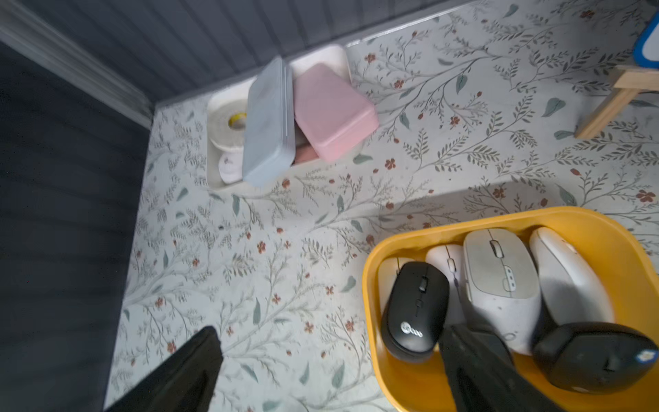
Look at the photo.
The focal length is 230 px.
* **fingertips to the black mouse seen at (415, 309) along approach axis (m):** 0.103
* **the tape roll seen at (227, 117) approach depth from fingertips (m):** 0.374
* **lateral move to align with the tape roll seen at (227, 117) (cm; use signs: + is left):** 18.1
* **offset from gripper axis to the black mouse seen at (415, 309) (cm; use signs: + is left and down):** (-8.9, 10.7)
